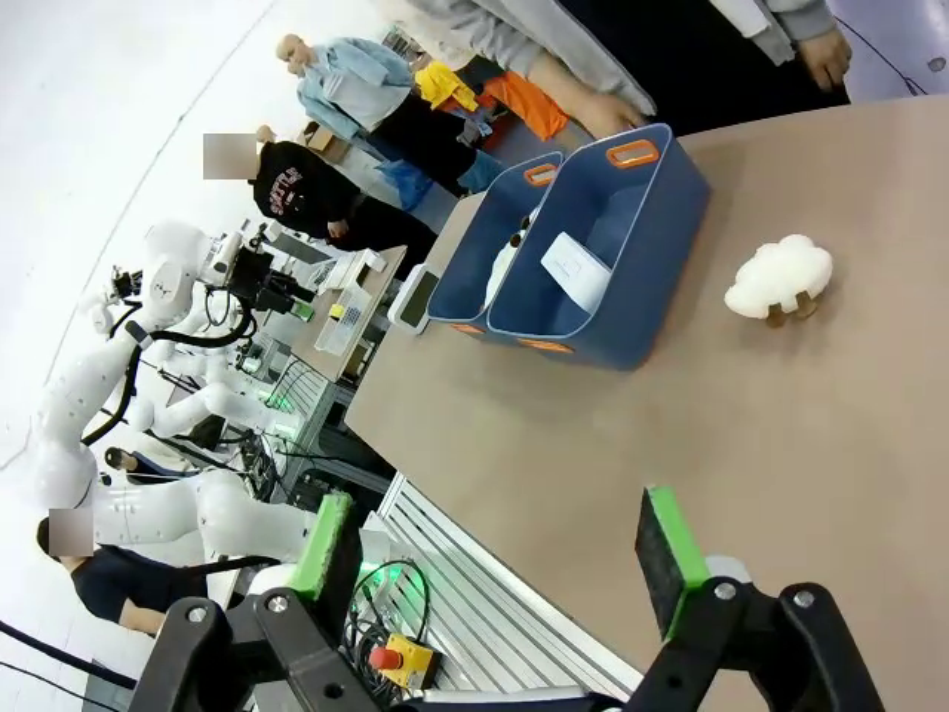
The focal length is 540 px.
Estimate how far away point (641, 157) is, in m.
0.61
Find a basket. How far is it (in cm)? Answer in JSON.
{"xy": [660, 208], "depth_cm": 51.3}
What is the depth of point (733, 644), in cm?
8.5
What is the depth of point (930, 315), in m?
0.30
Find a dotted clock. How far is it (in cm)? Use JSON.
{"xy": [577, 267], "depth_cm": 56.5}
